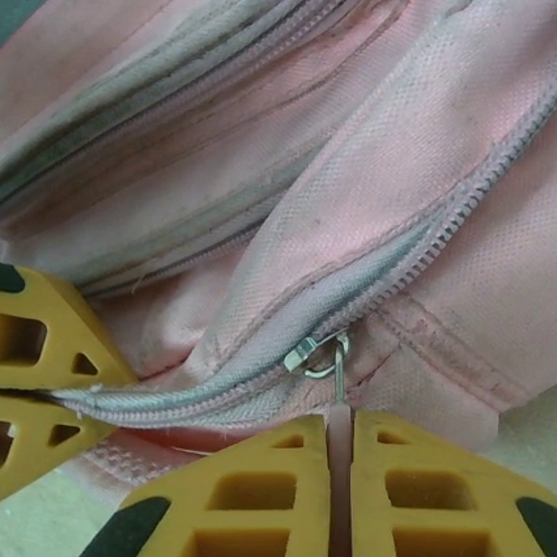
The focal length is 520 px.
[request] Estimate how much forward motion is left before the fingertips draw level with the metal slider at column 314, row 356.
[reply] ~0.6 centimeters
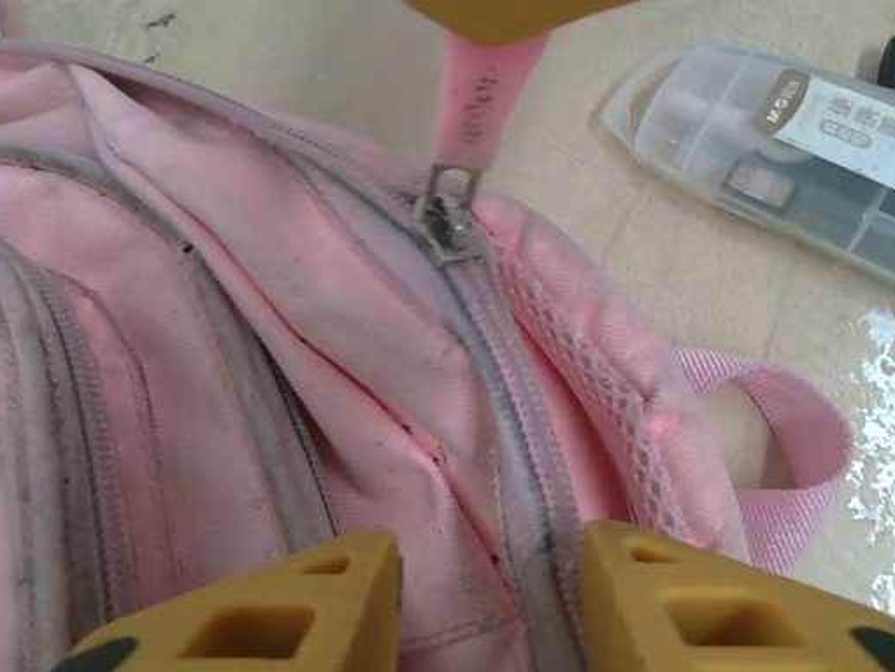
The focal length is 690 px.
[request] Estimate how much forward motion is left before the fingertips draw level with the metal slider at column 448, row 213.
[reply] ~4.3 centimeters
